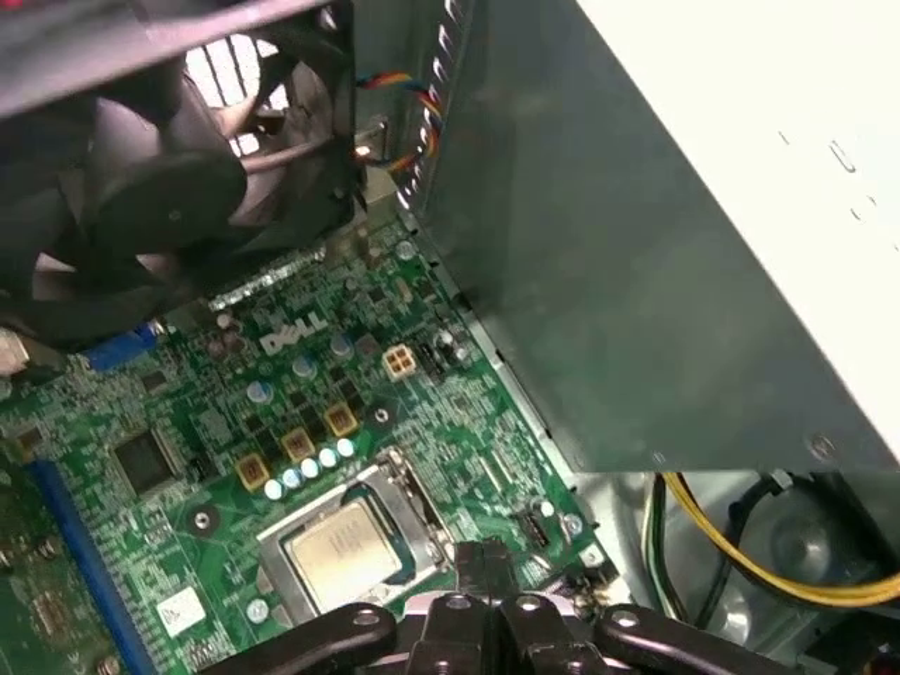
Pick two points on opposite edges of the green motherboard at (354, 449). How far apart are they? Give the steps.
Physical size: about 16.0 cm
Endpoints: (104, 564), (502, 383)
Size in pixels = sqrt((502 - 104)^2 + (564 - 383)^2) = 437 px
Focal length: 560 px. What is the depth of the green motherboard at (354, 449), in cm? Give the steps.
Distance from the camera = focal length * physical size / size in pixels = 560 * 16.0 / 437 = 20.5 cm
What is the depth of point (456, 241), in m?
0.222
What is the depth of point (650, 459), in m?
0.170
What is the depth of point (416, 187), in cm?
23.1
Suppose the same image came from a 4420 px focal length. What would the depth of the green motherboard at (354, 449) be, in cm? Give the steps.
Distance from the camera = focal length * physical size / size in pixels = 4420 * 16.0 / 437 = 161.8 cm
